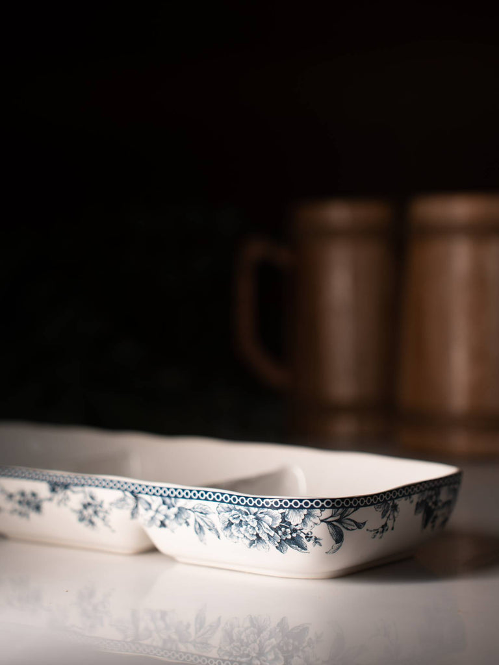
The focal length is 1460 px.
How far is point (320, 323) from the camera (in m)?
0.965
